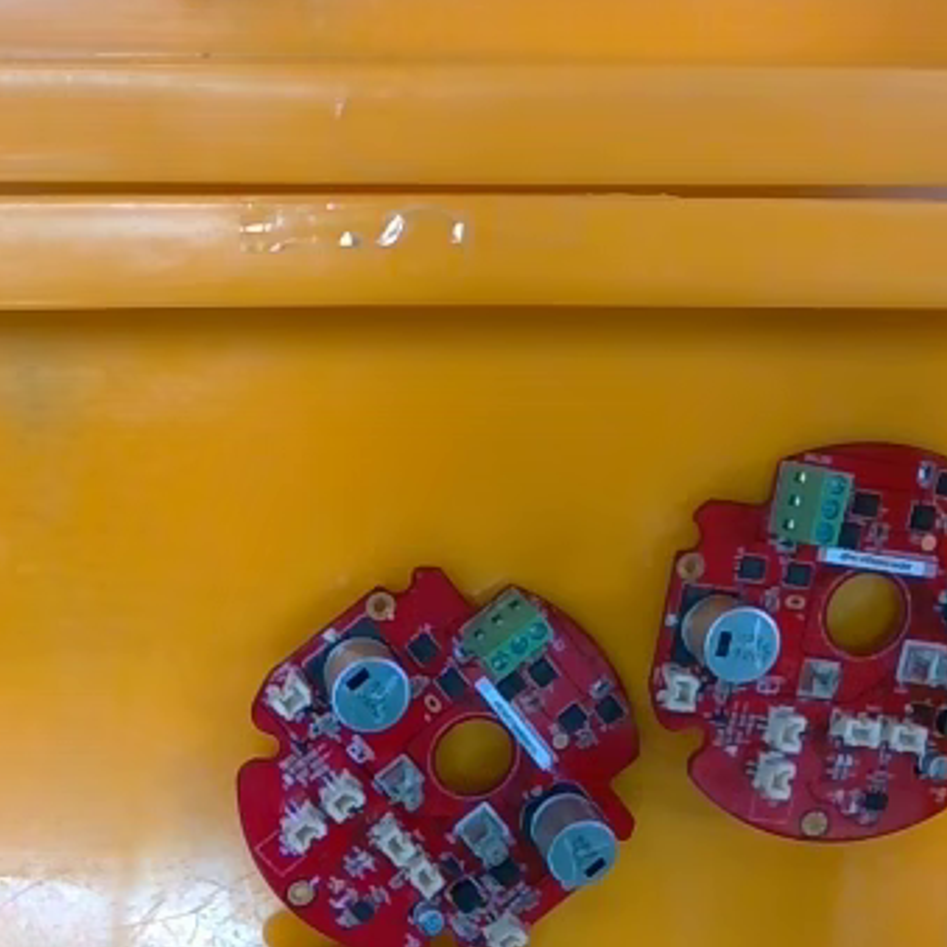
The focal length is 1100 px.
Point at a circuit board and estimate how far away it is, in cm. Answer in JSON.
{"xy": [747, 638], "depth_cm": 22.3}
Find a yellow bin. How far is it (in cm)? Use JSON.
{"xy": [76, 339], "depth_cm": 21.5}
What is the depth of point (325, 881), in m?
0.25
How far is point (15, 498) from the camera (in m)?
0.23
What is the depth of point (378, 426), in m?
0.23
